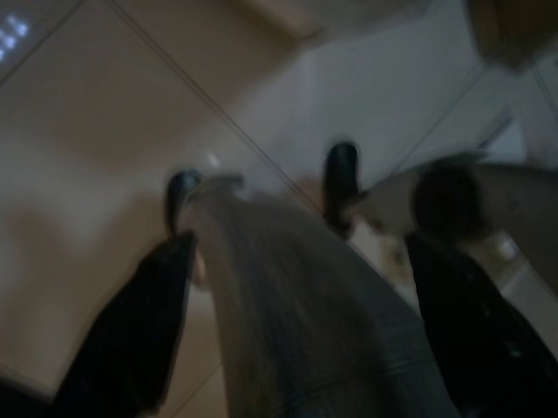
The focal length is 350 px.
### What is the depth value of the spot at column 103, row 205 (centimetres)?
54

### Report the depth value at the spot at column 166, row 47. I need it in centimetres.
53

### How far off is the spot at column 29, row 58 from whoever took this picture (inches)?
19

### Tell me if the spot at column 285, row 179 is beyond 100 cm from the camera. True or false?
False

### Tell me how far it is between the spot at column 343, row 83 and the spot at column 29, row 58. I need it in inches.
19

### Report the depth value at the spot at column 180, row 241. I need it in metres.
0.10

